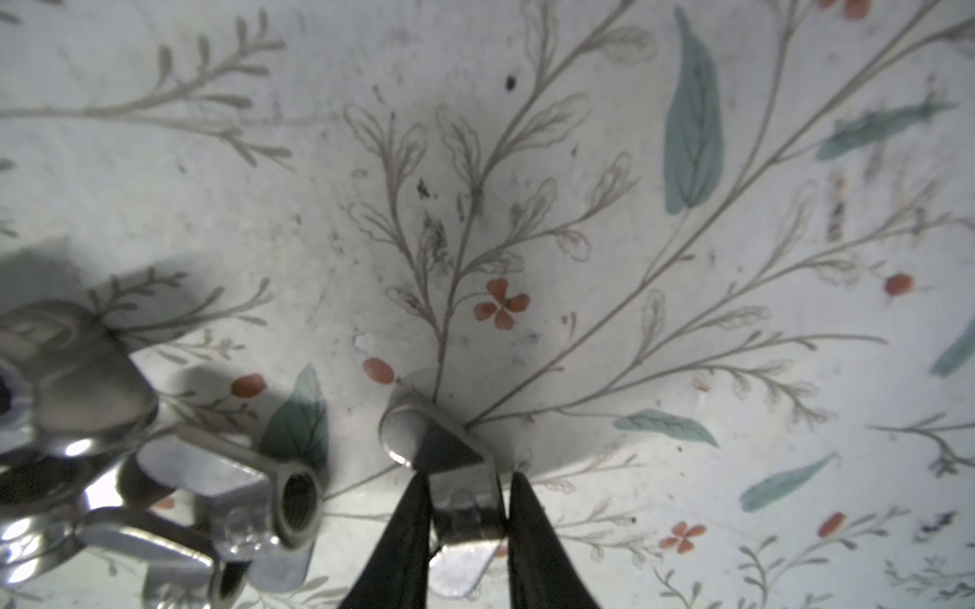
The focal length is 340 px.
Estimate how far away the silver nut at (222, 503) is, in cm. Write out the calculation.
True size: about 2.0 cm
Edges: (211, 538), (242, 447)
Size in pixels = sqrt((242 - 211)^2 + (538 - 447)^2) = 96 px
Depth = focal length * true size / size in pixels = 340 * 2.0 / 96 = 7.1 cm
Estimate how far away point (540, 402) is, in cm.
9.0
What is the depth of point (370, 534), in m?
0.102
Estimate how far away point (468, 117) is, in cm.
6.5
